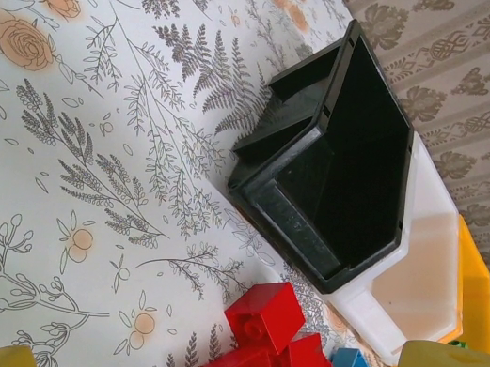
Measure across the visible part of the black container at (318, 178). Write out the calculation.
Actual size ~ 17.4 cm
Opposite edges: (272, 80), (394, 248)
Apparent size = sqrt((394 - 272)**2 + (248 - 80)**2) = 208 px
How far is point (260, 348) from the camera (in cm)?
23.1
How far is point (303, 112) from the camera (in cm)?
24.3
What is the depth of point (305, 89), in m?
0.29
